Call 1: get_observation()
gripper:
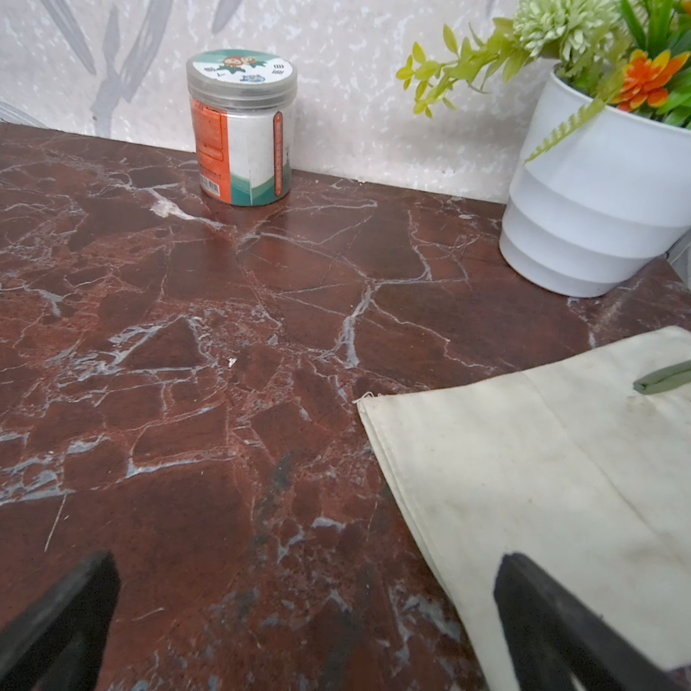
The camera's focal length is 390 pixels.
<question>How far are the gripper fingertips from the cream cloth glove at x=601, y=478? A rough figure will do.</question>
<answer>approx. 18 centimetres</answer>
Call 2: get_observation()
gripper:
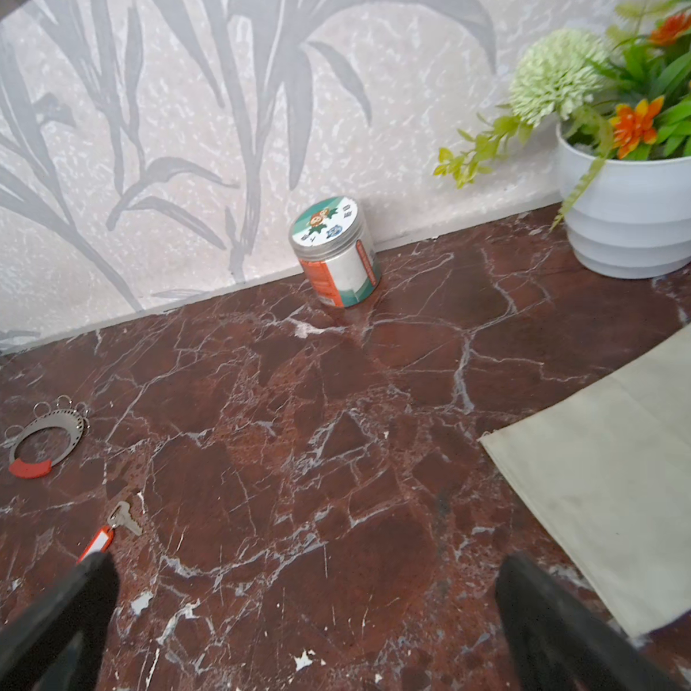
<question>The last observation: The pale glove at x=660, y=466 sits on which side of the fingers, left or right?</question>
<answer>right</answer>
